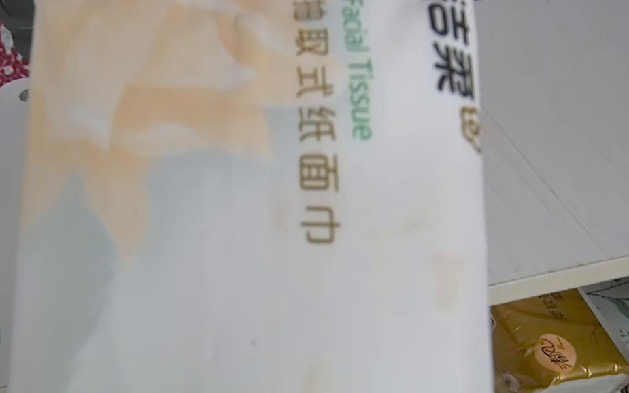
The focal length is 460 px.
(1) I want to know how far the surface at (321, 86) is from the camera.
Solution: 8.0 cm
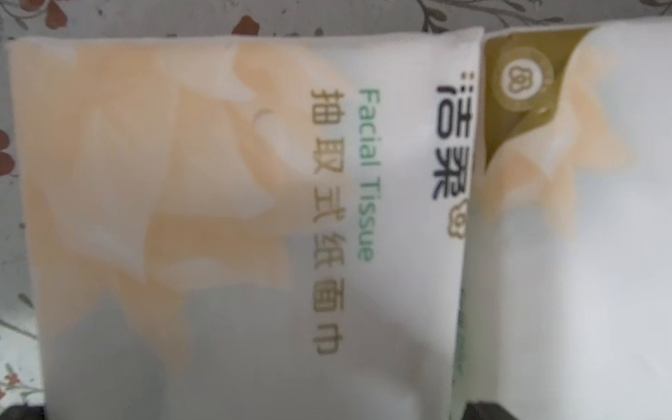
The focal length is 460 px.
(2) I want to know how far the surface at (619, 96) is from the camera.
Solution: 9.5 cm
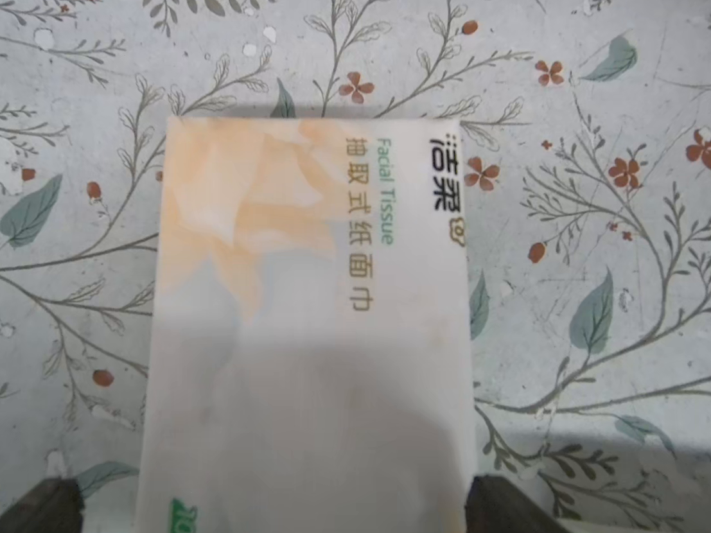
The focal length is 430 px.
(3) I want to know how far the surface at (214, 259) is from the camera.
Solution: 12.0 cm
